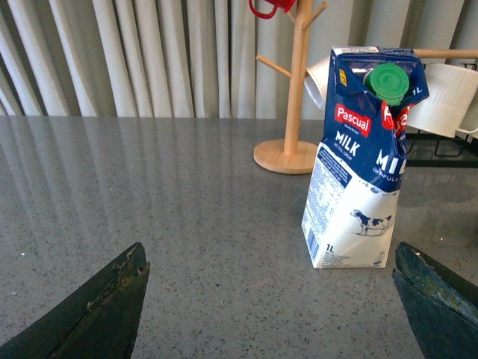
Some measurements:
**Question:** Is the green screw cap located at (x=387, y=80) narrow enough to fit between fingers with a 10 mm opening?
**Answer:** No.

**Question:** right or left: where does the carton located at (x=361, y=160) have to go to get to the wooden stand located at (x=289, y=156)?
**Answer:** Left.

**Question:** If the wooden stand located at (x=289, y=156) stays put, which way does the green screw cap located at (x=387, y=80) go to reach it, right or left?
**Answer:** Left.

